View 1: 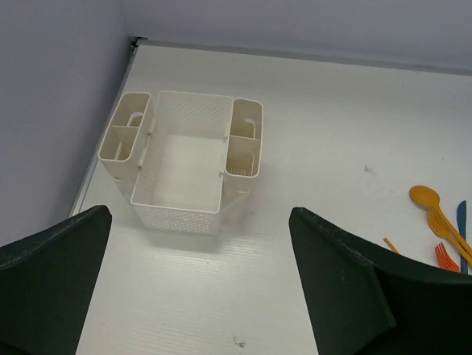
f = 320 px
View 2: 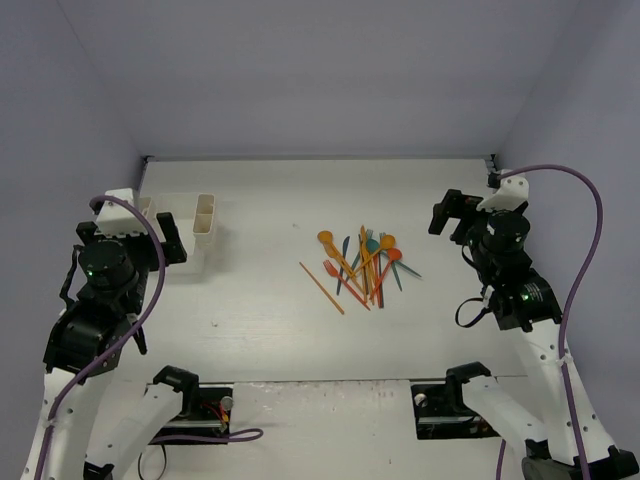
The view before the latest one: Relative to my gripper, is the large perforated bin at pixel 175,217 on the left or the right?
Left.
